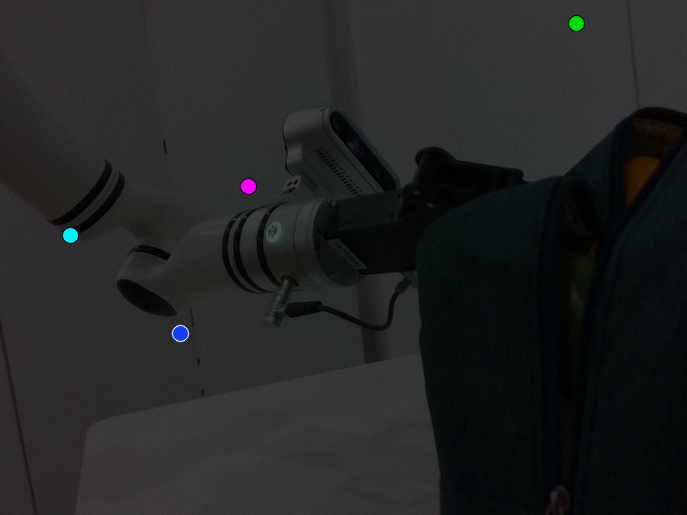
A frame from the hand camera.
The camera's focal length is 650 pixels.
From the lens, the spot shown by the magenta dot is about 1.5 meters away.
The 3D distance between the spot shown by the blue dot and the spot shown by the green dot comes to 1.1 meters.
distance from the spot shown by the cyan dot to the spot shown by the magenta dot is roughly 1.0 meters
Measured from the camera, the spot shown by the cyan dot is 0.5 meters away.
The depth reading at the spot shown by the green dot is 0.7 meters.
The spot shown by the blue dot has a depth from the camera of 1.5 meters.
